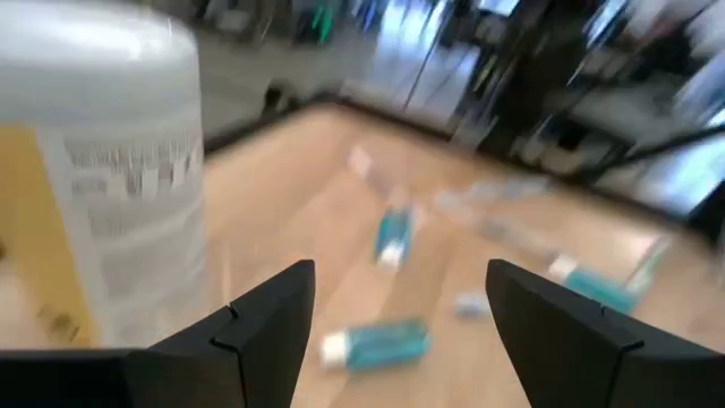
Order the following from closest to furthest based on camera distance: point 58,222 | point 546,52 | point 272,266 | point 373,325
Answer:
1. point 58,222
2. point 373,325
3. point 272,266
4. point 546,52

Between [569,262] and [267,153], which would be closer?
[569,262]

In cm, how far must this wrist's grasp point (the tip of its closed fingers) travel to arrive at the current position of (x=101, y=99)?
14.2

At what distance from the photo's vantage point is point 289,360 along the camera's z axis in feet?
0.273

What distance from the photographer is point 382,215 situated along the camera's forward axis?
0.463 metres

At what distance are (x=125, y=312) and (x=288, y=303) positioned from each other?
7.41 inches

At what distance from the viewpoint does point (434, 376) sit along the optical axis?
29.7 centimetres

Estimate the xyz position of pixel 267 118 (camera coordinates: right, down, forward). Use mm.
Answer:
(-161, -147, 604)

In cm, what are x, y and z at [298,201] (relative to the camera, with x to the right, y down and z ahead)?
(-8.2, -0.8, 45.2)

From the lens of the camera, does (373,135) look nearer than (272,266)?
No

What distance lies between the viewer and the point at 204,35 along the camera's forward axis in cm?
392.5

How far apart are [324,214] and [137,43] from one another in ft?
0.977

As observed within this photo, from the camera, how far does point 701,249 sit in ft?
1.845

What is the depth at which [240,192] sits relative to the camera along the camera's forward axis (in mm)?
442

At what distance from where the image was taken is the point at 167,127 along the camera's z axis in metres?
0.178

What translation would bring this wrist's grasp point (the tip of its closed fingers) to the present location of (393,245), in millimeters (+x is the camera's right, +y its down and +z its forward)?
(20, 21, 282)

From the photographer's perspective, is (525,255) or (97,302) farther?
(525,255)

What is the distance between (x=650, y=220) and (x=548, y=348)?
69.4cm

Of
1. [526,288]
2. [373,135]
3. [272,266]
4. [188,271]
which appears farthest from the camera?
[373,135]

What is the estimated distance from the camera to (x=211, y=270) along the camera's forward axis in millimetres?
338

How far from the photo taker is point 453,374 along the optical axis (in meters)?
0.301

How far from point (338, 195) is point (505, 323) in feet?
1.300

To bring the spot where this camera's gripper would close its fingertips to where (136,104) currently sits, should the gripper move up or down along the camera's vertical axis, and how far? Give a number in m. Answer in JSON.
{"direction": "up", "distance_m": 0.065}

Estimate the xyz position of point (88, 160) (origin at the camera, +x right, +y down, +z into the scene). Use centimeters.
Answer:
(-12.2, -2.1, 16.0)

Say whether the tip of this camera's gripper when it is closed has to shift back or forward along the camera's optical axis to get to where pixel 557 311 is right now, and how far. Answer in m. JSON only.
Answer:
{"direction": "back", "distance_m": 0.037}

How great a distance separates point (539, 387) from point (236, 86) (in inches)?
128.35

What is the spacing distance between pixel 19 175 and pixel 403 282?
0.304m
